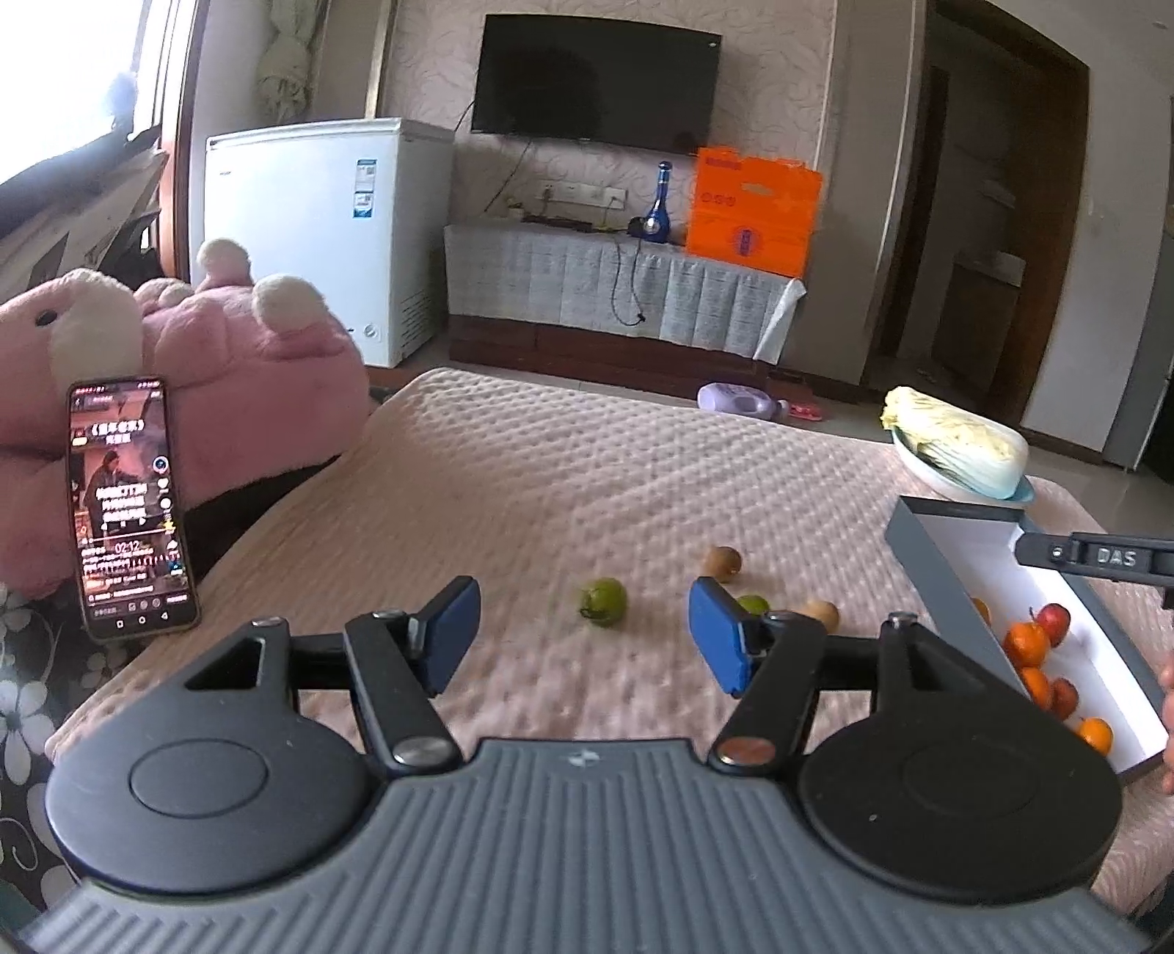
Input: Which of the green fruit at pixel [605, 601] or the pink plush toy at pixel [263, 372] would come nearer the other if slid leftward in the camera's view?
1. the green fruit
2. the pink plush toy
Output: 1
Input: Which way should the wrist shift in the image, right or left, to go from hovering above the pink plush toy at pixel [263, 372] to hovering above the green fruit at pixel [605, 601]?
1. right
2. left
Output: 1
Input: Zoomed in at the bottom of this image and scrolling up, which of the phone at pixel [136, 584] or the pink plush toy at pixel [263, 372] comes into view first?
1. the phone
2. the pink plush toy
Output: 1
